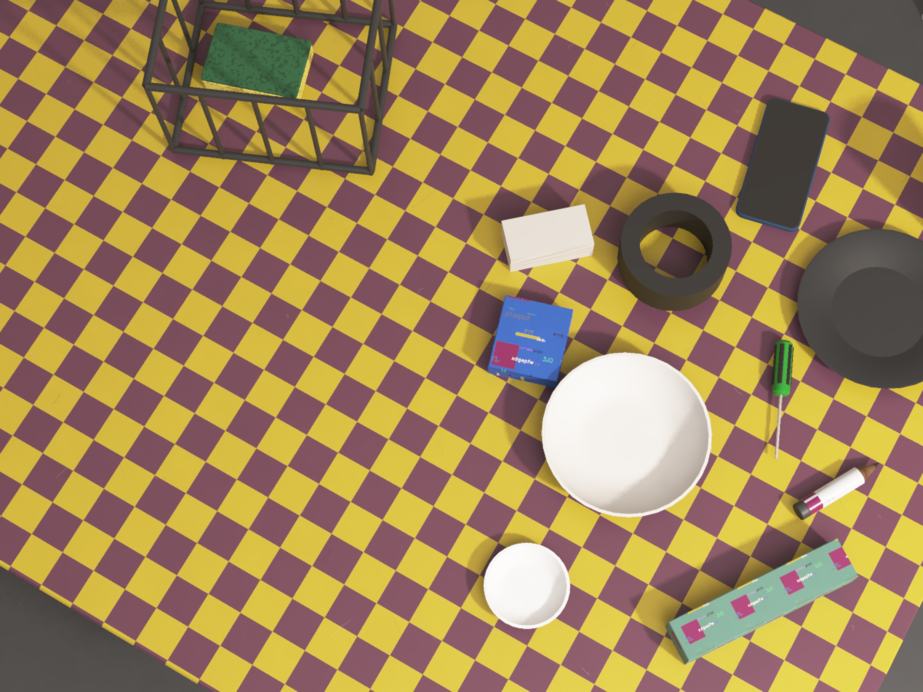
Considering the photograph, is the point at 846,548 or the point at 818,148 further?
the point at 818,148

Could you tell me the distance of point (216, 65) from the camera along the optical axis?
1.812 meters

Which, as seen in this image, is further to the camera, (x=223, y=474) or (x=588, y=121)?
(x=588, y=121)

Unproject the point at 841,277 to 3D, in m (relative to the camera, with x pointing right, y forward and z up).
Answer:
(0.403, 1.749, 0.072)

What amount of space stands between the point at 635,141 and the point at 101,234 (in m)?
0.590

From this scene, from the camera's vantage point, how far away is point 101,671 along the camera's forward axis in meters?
2.511

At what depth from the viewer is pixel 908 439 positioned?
5.581ft

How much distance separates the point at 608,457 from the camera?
1696mm

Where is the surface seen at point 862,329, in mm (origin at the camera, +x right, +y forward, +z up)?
(421, 1733, 17)

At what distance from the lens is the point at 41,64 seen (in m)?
1.845

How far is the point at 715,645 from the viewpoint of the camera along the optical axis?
160.6cm

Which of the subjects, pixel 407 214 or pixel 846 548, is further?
pixel 407 214

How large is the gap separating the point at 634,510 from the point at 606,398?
127mm

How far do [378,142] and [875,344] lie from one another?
22.57 inches

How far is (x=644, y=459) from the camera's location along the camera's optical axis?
1695mm

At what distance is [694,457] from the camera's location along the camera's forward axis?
1.678 metres

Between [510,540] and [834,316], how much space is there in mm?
417
